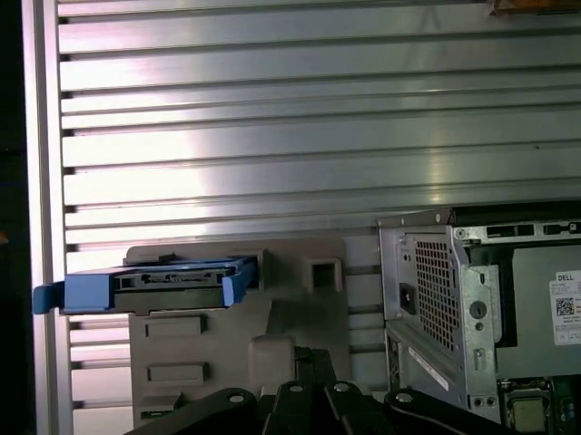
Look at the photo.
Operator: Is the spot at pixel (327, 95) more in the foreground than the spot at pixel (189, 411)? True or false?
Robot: false
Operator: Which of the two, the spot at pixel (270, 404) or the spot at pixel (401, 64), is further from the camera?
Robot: Of the spot at pixel (270, 404) and the spot at pixel (401, 64), the more distant from the viewpoint is the spot at pixel (401, 64).
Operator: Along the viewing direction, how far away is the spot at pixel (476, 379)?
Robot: In this image, the depth of the spot at pixel (476, 379) is roughly 7.5 in.
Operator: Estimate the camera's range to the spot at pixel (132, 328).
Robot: From the lens, the spot at pixel (132, 328) is about 13.9 in away.
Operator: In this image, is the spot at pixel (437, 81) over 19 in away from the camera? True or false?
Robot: false
